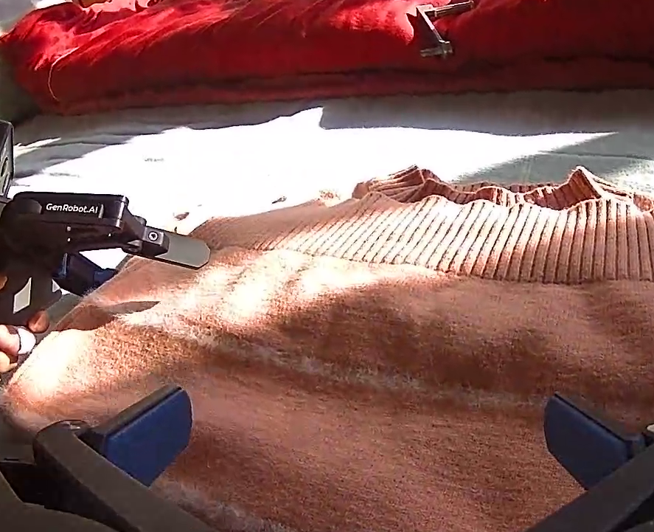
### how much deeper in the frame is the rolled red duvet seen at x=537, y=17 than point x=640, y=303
311 millimetres.

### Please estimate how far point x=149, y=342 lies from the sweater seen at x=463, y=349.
176 millimetres.

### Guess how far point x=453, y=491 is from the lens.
193 millimetres.

